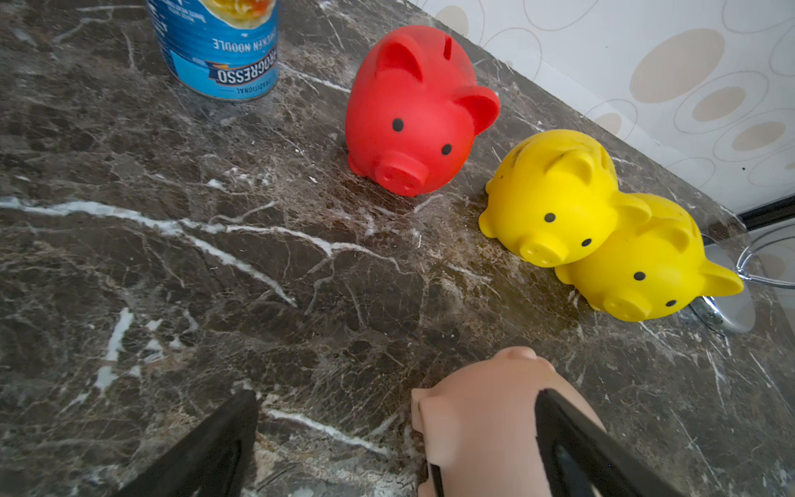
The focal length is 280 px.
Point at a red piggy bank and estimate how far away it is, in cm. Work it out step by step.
Location: (420, 107)
Endpoints: (358, 73), (469, 152)
Span in the image = √((469 - 358)² + (152 - 73)²) = 136 px
Real span ≈ 9.2 cm
Distance from the camera = focal length · real span / span in the image = 280 · 9.2 / 136 = 18.9 cm
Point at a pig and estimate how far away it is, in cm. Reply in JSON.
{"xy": [650, 270], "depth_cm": 22.7}
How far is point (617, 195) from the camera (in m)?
0.21
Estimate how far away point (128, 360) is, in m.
0.15
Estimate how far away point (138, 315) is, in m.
0.16
